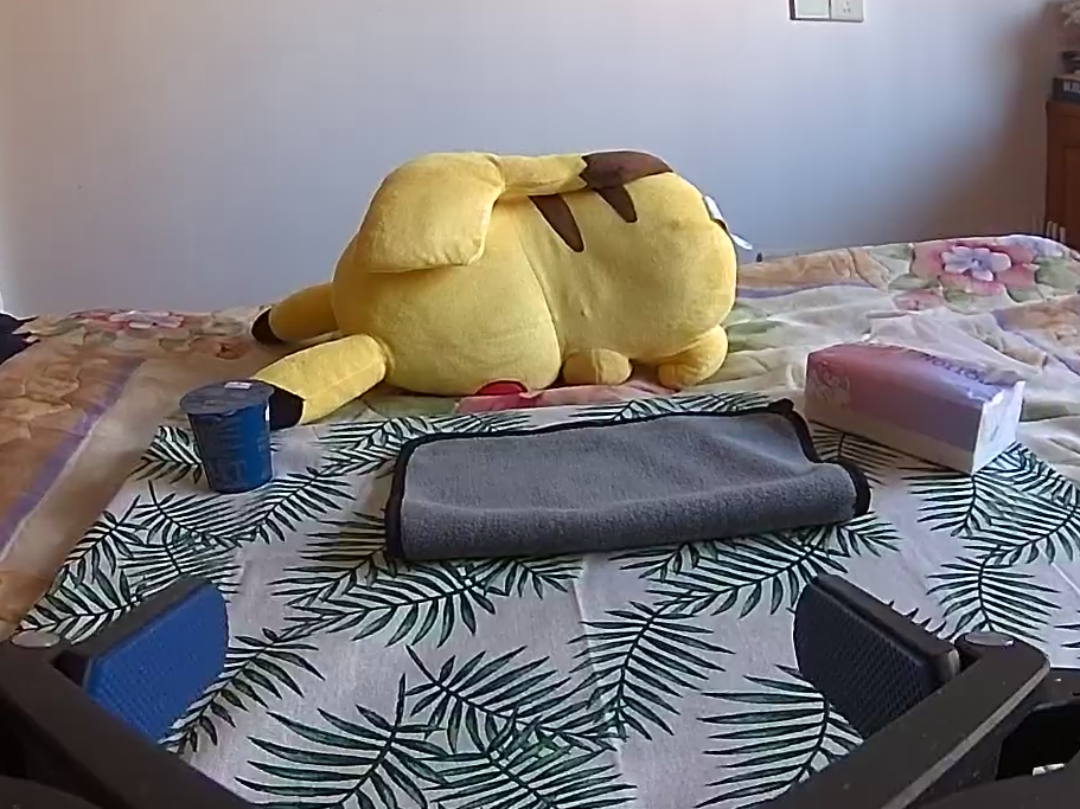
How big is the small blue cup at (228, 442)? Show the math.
True size ~ 7.8 cm
Opposite edges: (228, 381), (228, 492)
Size in the image = 492 - 381 = 111 px
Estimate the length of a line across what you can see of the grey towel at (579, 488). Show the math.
True size ~ 27.6 cm
Opposite edges: (389, 505), (843, 465)
Size in the image = sqrt((843 - 389)**2 + (505 - 465)**2) = 456 px
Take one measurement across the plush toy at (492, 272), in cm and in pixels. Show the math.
True size ~ 21.1 cm
Opposite edges: (482, 154), (502, 381)
Size in the image = sqrt((502 - 482)**2 + (381 - 154)**2) = 228 px
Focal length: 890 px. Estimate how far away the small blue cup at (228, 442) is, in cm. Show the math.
Distance = focal length * true size / size in the image = 890 * 7.8 / 111 = 62.5 cm
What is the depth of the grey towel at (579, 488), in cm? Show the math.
Distance = focal length * true size / size in the image = 890 * 27.6 / 456 = 53.9 cm
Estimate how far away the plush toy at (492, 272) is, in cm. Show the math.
Distance = focal length * true size / size in the image = 890 * 21.1 / 228 = 82.4 cm
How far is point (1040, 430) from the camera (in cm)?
64.4
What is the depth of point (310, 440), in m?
0.677
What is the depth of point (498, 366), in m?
0.788
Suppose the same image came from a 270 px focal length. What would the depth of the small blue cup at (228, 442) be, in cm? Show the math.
Distance = focal length * true size / size in the image = 270 * 7.8 / 111 = 19.0 cm
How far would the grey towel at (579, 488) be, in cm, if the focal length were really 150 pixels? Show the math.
Distance = focal length * true size / size in the image = 150 * 27.6 / 456 = 9.1 cm
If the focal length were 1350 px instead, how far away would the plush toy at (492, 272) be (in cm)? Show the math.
Distance = focal length * true size / size in the image = 1350 * 21.1 / 228 = 124.9 cm
